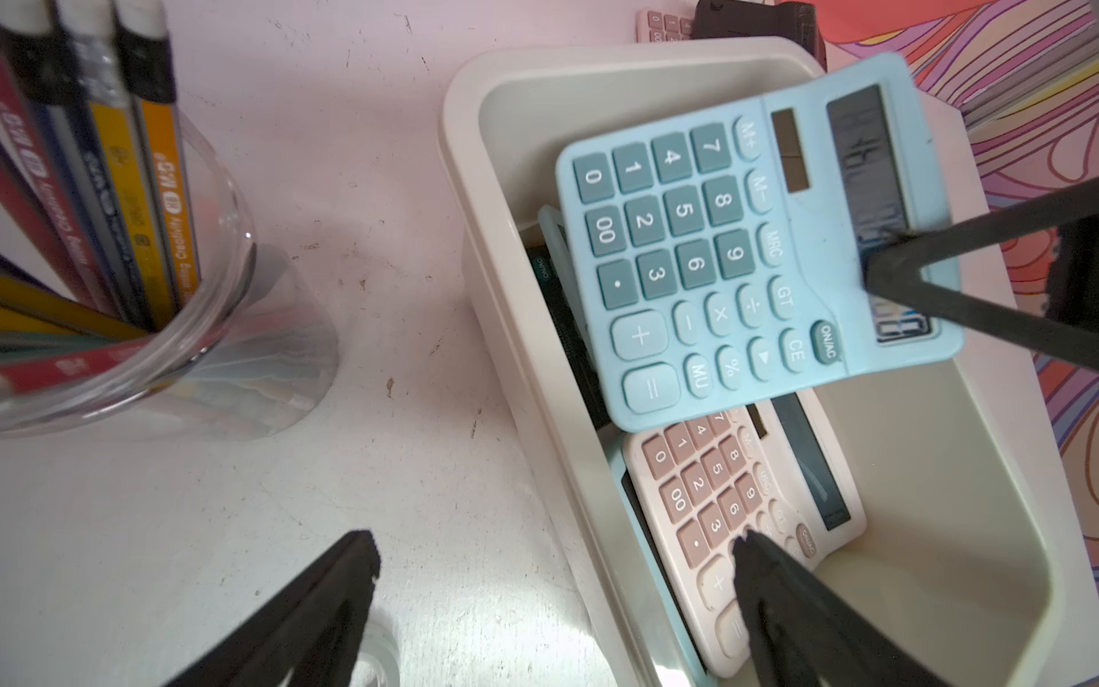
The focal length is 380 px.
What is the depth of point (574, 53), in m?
0.147
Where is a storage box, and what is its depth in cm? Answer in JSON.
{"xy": [459, 148], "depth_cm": 12.5}
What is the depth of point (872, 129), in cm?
16.3
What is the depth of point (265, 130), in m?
0.239
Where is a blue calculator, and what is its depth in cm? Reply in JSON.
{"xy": [742, 237], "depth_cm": 16.6}
